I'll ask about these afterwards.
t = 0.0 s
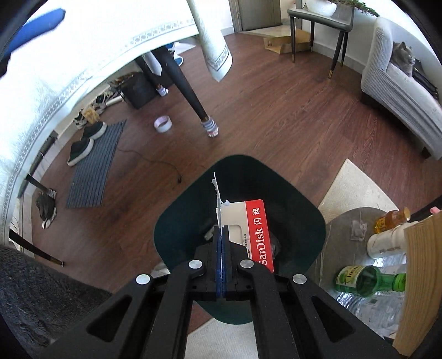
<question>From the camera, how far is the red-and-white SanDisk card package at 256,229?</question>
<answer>~15.2cm</answer>
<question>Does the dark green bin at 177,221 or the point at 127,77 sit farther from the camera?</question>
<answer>the point at 127,77</answer>
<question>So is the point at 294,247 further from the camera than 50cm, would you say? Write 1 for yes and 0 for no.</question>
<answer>0</answer>
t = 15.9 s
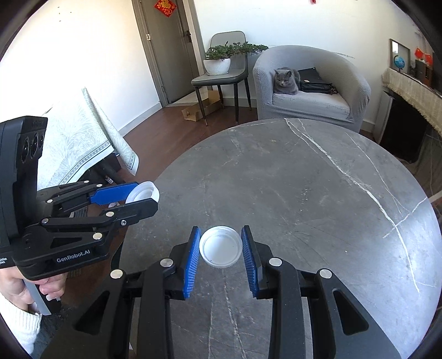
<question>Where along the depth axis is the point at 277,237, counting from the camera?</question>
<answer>~15.7cm</answer>
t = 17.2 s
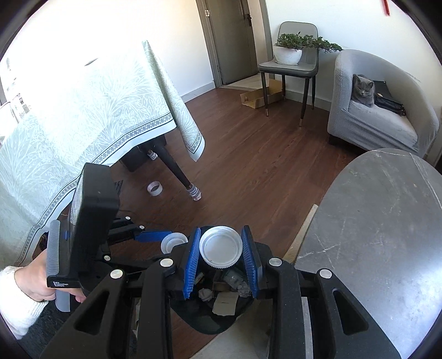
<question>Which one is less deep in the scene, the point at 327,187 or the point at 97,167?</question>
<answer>the point at 97,167</answer>
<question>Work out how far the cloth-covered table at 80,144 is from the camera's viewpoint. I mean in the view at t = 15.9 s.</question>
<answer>~43.3cm</answer>
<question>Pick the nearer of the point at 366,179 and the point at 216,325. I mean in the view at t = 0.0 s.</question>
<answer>the point at 216,325</answer>
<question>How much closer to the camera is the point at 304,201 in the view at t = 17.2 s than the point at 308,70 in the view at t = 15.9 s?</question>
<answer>21.4cm</answer>
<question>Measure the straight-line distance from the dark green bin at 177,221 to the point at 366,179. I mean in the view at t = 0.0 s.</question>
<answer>~68.5cm</answer>
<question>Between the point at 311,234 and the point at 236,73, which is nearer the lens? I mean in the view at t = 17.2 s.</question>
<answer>the point at 311,234</answer>
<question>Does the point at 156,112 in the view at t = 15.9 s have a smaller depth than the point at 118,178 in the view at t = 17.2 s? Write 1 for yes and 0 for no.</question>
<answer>0</answer>
